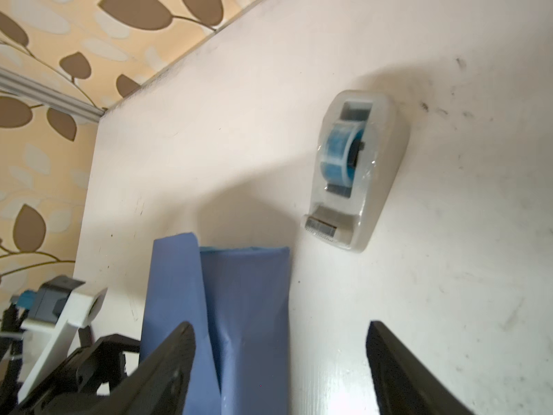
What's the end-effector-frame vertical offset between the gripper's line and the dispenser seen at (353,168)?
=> 3.3 cm up
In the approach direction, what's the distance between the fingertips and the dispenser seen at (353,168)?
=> 10.1 cm
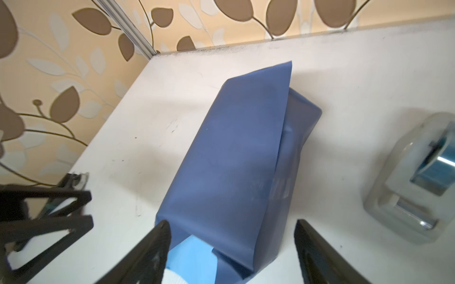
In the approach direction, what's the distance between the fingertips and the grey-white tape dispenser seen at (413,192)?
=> 5.3 cm
